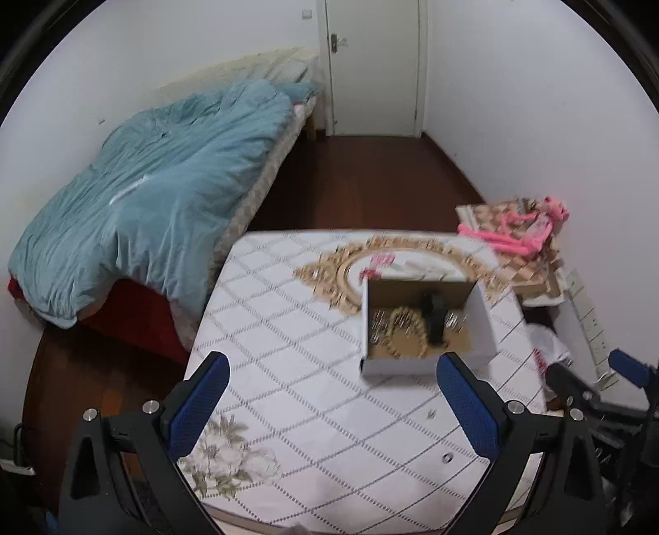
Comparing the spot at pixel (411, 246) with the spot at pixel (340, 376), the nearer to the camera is the spot at pixel (340, 376).
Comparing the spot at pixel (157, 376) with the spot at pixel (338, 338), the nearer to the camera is the spot at pixel (338, 338).
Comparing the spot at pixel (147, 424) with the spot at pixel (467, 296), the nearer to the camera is the spot at pixel (147, 424).
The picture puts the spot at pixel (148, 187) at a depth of 39 cm.
